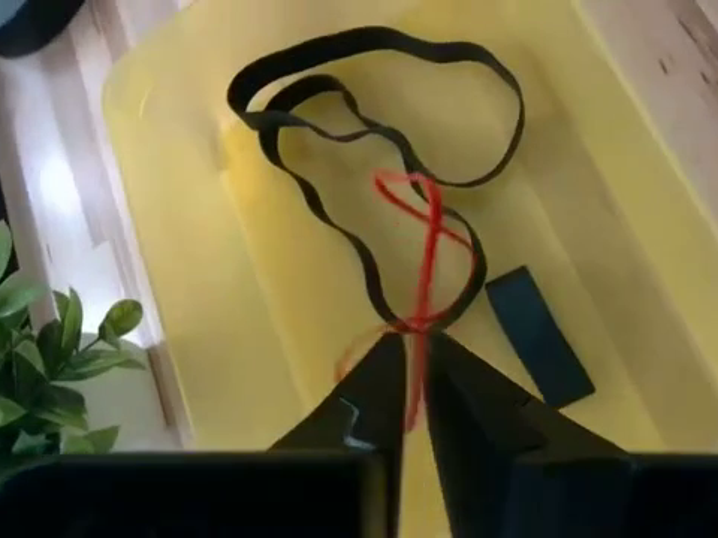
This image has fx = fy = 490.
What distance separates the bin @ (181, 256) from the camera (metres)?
About 0.22 metres.
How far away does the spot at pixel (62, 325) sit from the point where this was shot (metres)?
About 0.19 metres.
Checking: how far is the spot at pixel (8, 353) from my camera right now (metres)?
About 0.18 metres.
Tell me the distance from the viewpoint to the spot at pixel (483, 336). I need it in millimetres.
About 207 millimetres.
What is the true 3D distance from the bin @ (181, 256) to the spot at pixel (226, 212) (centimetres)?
About 4 centimetres.
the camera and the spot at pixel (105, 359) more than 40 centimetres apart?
No.
